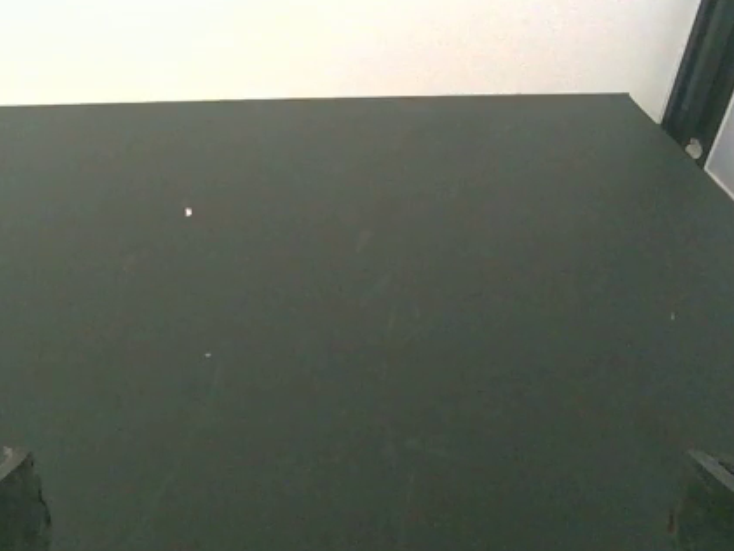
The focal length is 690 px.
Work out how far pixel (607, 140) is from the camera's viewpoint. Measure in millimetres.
458 millimetres.
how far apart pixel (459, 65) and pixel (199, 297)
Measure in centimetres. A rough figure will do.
28 centimetres.
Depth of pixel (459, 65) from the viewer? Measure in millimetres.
496 millimetres.
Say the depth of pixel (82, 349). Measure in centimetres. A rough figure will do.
29 centimetres.
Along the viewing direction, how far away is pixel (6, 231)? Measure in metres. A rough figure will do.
0.35 metres.
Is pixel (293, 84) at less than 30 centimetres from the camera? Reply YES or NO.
NO.
